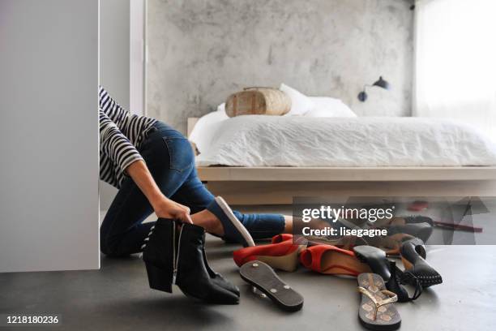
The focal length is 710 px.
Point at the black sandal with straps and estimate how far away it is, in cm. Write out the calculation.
Pixel: (418, 263)
Edge pixels: (404, 242), (432, 285)
Apparent size = √((432 - 404)² + (285 - 242)²) = 51 px
True size ≈ 15.1 cm
Distance from the camera = focal length · true size / apparent size = 710 · 15.1 / 51 = 210.2 cm
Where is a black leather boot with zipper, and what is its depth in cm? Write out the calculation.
Pixel: (184, 263)
Edge pixels: (150, 232), (230, 303)
Apparent size = √((230 - 150)² + (303 - 232)²) = 107 px
True size ≈ 28.3 cm
Distance from the camera = focal length · true size / apparent size = 710 · 28.3 / 107 = 187.8 cm
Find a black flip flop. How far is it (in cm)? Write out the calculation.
Pixel: (271, 285)
Edge pixels: (243, 264), (301, 308)
Apparent size = √((301 - 243)² + (308 - 264)²) = 73 px
True size ≈ 19.9 cm
Distance from the camera = focal length · true size / apparent size = 710 · 19.9 / 73 = 193.5 cm
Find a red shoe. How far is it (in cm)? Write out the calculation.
Pixel: (332, 260)
Edge pixels: (300, 254), (369, 268)
Apparent size = √((369 - 300)² + (268 - 254)²) = 70 px
True size ≈ 21.6 cm
Distance from the camera = focal length · true size / apparent size = 710 · 21.6 / 70 = 219.1 cm
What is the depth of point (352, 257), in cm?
216.2
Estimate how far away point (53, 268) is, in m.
2.106
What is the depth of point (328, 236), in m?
2.265
